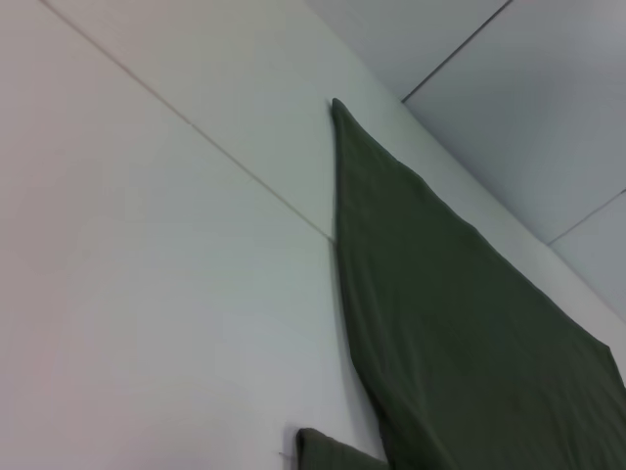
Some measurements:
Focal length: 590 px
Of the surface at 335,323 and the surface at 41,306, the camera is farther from the surface at 335,323.
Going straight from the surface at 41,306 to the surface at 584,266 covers 104.3 centimeters.
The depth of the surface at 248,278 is 30.5 centimeters.
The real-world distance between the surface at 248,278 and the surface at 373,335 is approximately 9.2 centimeters.
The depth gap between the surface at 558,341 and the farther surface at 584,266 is 41.1 centimeters.
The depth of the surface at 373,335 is 35.3 centimeters.
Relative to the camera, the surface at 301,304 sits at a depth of 32.6 centimeters.
